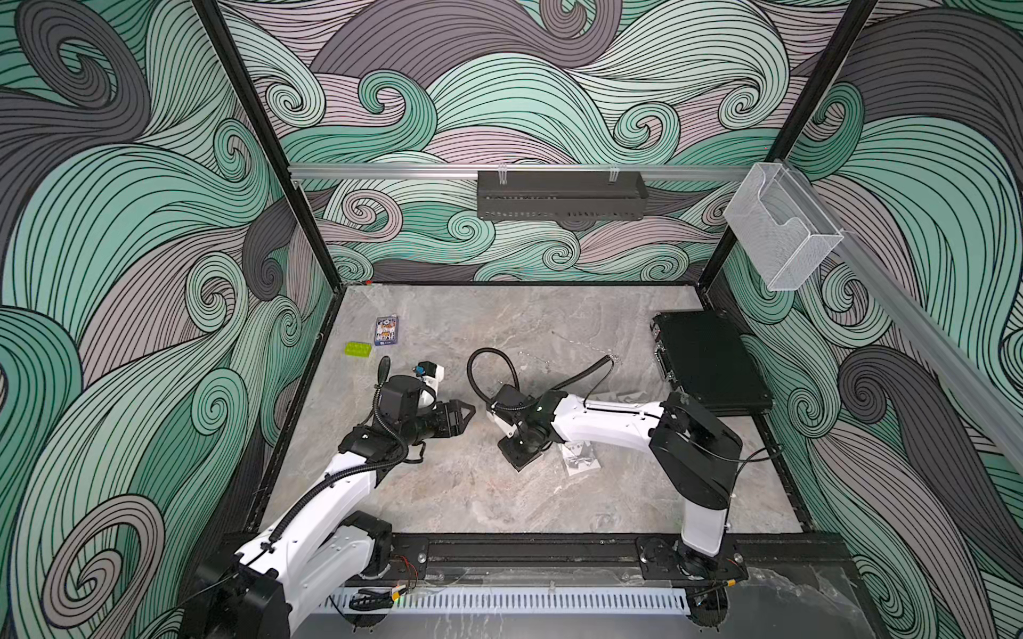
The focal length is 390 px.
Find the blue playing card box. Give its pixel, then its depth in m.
(387, 327), 1.104 m
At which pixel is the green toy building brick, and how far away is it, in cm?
(361, 350), 105.5 cm
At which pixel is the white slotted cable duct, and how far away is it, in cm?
(613, 598), 71.4 cm
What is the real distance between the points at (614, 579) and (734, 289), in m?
0.84
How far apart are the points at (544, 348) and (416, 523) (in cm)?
52.9
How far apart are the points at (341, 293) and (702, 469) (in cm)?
111.4
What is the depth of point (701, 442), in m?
0.51
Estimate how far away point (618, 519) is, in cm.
80.0
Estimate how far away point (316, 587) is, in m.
0.50
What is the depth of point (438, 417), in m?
0.73
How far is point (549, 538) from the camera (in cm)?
78.0
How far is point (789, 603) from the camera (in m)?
0.71
